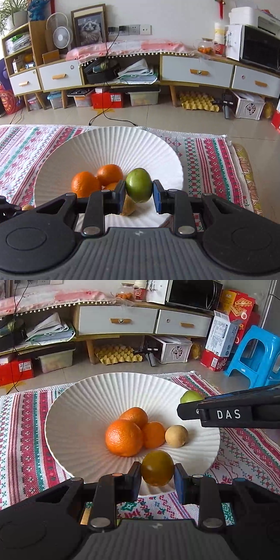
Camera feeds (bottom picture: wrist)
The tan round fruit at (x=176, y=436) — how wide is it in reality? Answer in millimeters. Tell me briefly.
That'd be about 28 mm.
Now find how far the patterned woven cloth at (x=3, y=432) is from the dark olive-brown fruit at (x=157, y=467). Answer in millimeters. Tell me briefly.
I'd say 220 mm.
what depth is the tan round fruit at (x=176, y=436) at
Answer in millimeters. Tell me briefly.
Around 218 mm.
